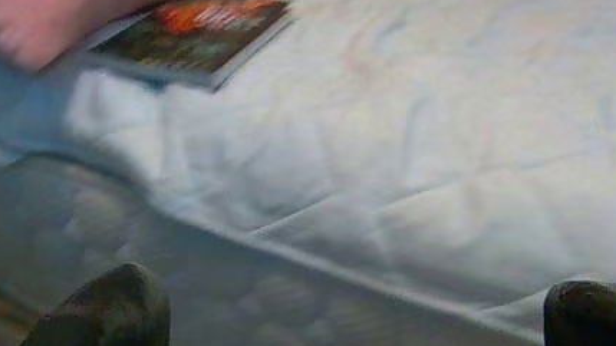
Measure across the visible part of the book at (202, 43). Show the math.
Real span ≈ 17.3 cm
Endpoints: (91, 43), (267, 43)
Span in the image = 267 - 91 = 176 px
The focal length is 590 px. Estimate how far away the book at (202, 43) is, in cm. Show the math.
Depth = focal length · real span / span in the image = 590 · 17.3 / 176 = 58.0 cm
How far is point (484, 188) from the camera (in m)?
0.43
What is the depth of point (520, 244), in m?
0.41
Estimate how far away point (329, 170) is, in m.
0.46
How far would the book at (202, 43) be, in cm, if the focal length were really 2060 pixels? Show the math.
Depth = focal length · real span / span in the image = 2060 · 17.3 / 176 = 202.5 cm
